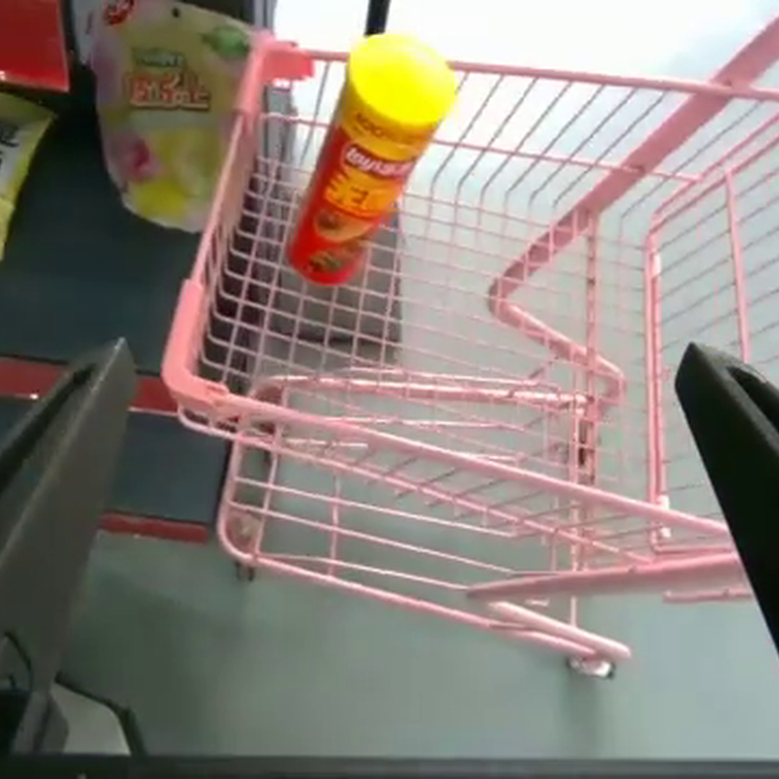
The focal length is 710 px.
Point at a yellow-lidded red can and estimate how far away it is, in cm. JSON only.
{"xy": [401, 83], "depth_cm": 42.8}
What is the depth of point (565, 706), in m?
1.109
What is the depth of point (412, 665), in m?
1.100
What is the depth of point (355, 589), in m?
1.032
